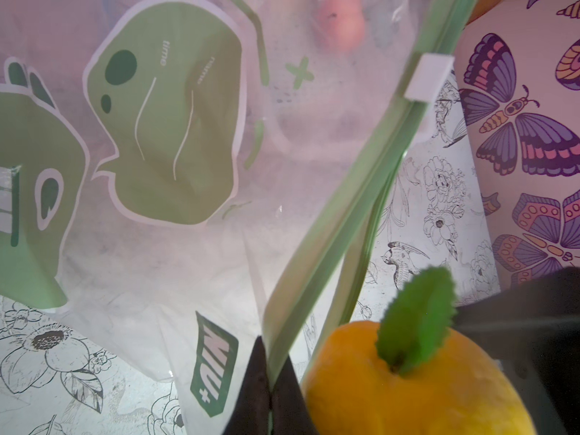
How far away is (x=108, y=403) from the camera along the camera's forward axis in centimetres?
23.0

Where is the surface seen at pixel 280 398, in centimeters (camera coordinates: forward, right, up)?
(6.7, -0.3, -4.6)

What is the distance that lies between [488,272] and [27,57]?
826mm

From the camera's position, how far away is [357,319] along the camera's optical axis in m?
0.387

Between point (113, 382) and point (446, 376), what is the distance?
0.962 feet

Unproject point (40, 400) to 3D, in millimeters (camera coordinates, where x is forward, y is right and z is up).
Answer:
(206, -227, -156)

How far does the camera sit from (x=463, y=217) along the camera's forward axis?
0.555 metres

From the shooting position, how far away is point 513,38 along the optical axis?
52.4 cm

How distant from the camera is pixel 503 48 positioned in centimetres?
53.8

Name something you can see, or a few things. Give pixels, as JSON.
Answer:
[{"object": "zip-top bag", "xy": [168, 244]}, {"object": "green tag", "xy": [214, 371]}]

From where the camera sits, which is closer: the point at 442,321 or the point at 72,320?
the point at 442,321

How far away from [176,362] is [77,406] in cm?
9.0

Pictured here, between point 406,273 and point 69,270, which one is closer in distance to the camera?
point 69,270

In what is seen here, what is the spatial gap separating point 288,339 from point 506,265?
709 millimetres

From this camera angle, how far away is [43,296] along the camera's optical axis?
213 millimetres

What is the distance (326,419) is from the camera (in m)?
0.079

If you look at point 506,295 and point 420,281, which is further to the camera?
point 506,295

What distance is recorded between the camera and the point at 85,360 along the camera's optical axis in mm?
224
